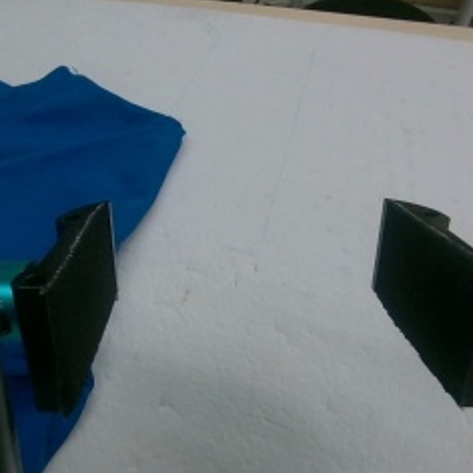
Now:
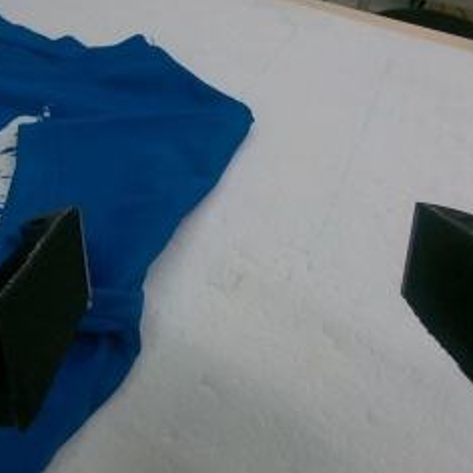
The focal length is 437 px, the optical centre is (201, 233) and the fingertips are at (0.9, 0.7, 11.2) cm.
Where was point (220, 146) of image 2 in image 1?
[153, 164]
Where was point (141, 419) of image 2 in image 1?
[102, 453]
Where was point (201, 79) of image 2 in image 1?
[128, 100]
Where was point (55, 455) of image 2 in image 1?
out of view
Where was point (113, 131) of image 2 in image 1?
[45, 166]
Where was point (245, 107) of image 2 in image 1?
[175, 121]
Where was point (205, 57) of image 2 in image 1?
[130, 77]
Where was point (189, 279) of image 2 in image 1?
[137, 301]
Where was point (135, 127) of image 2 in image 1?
[66, 159]
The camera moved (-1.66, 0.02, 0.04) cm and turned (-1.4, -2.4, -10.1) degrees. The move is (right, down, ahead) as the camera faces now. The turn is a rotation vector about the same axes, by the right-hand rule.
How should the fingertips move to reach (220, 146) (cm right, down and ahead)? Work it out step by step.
Same point in image 1: (153, 164)
Lens distortion: small
Corrected for the turn = (153, 164) rotated by (1.4, 2.4, 10.1) degrees = (185, 148)
Disparity in x = 185 - 220 = -35 px
Pixels from centre = 185 - 201 = -16 px
Depth = (focal length * move right - pixels from centre * move ahead) / disparity = (437 * (-1.66) - (-16) * 0.04) / (-35) = (-725.42 - (-0.64)) / (-35) = -724.78 / (-35) = 20.7 cm
Right of the camera = (x - centre x) * depth / focal length = (220 - 201) * 20.7 / 437 = 0.9 cm
Down from the camera = (y - centre y) * depth / focal length = (146 - 233) * 20.7 / 437 = -4.1 cm
From the fingertips = (right, down, depth) - fingertips = (0.9, -4.1, 20.7) - (0.9, 0.7, 11.2) = (0.0, -4.8, 9.5) cm
Between the fingers? no
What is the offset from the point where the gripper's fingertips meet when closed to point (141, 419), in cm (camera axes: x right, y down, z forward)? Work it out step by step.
Same point in image 1: (102, 453)
Lens distortion: small
Corrected for the turn = (102, 453) rotated by (1.4, 2.4, 10.1) degrees = (87, 419)
Disparity in x = 87 - 141 = -54 px
Pixels from centre = 87 - 201 = -114 px
Depth = (focal length * move right - pixels from centre * move ahead) / disparity = (437 * (-1.66) - (-114) * 0.04) / (-54) = (-725.42 - (-4.56)) / (-54) = -720.86 / (-54) = 13.3 cm
Right of the camera = (x - centre x) * depth / focal length = (141 - 201) * 13.3 / 437 = -1.8 cm
Down from the camera = (y - centre y) * depth / focal length = (419 - 233) * 13.3 / 437 = 5.7 cm
From the fingertips = (right, down, depth) - fingertips = (-1.8, 5.7, 13.3) - (0.9, 0.7, 11.2) = (-2.7, 5.0, 2.1) cm
Between the fingers? no
